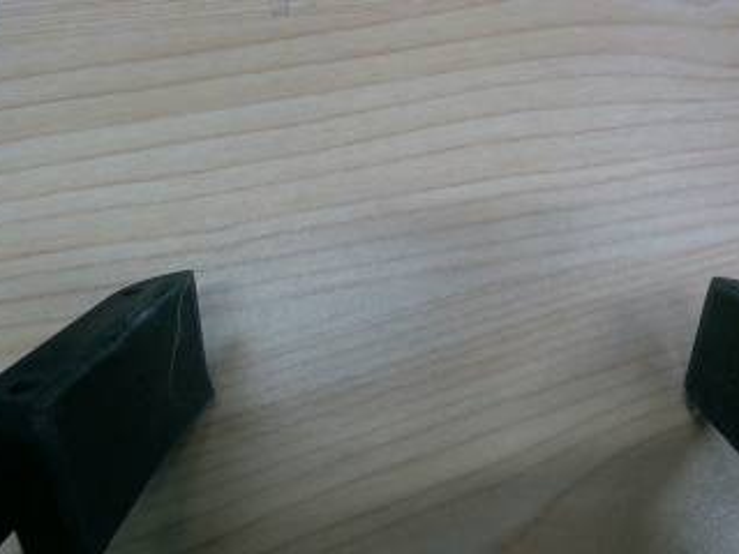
Which is further off, the surface at (95, 195) or the surface at (345, 451)?
the surface at (95, 195)
camera to the surface at (439, 478) distance pls
0.092 m
Tell me how far it is between the surface at (525, 181) and the surface at (336, 211).
0.045 m
Estimate how far from the lens the surface at (336, 211) is.
0.116 m
Estimate the camera's range to the surface at (550, 388).
0.097 m
How far away does the surface at (536, 139) sit from the point where this was shot?
0.121 m
Tell me how far into the scene the surface at (525, 181) sits, measured from the camera.
0.116 m
Determine the distance from the surface at (550, 388) to the surface at (345, 451).
0.042 m
